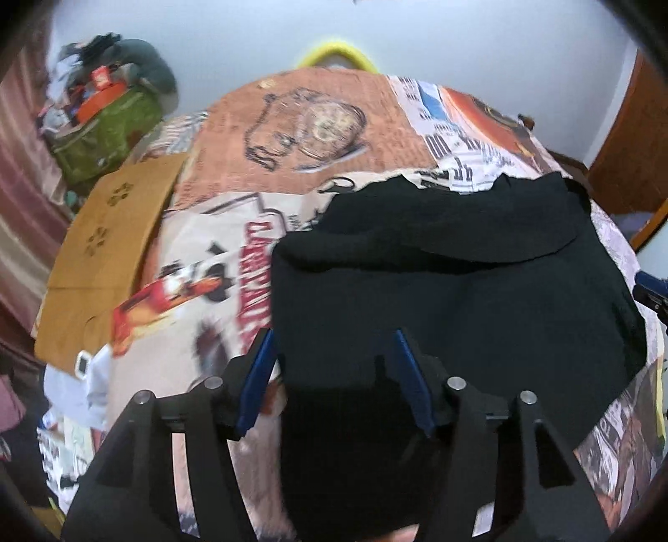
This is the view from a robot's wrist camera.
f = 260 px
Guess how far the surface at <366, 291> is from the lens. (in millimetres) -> 194 mm
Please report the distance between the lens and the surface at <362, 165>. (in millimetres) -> 357 mm
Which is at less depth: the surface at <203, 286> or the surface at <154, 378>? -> The surface at <154, 378>
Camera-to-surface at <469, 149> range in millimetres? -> 321 mm
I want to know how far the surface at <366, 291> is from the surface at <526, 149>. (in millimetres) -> 512 mm
